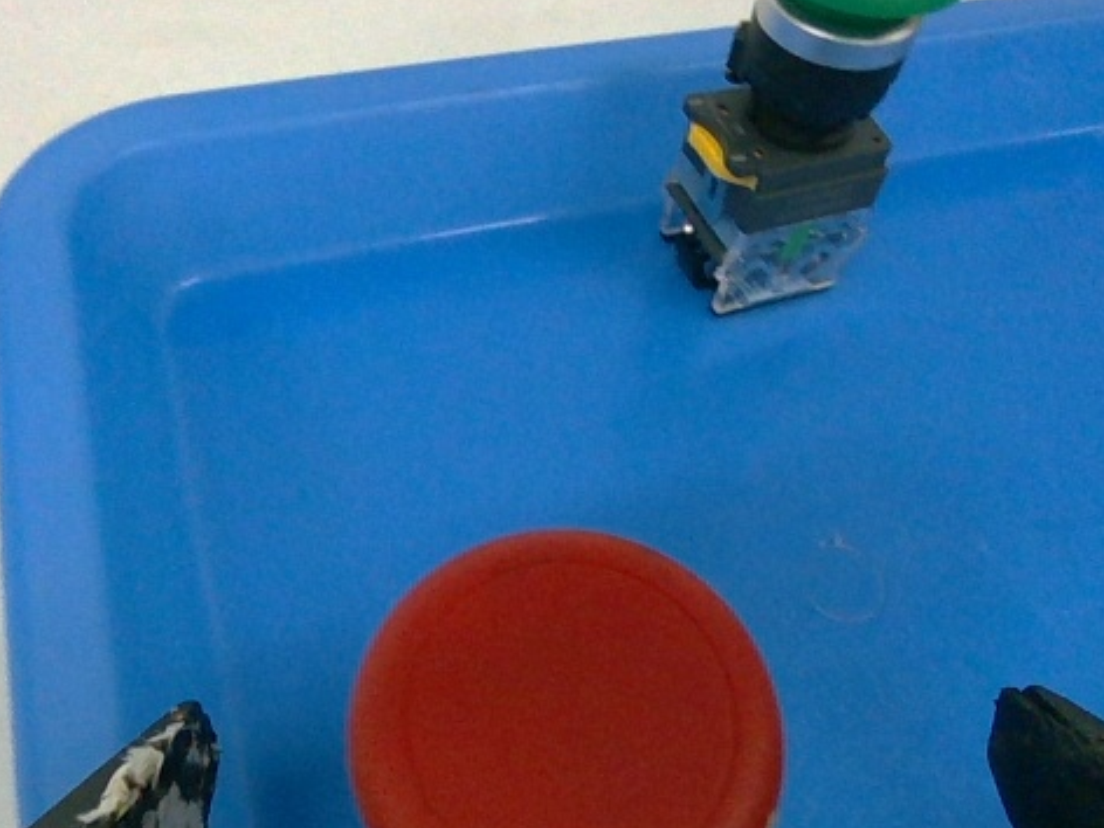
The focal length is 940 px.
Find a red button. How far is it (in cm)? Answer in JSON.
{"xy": [569, 744], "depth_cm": 8.0}
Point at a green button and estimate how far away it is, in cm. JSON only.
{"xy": [812, 132], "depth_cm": 17.7}
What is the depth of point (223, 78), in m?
0.245
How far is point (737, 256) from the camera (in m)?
0.193
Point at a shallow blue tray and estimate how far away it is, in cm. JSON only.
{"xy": [31, 403], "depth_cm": 14.7}
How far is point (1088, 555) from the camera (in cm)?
18.6
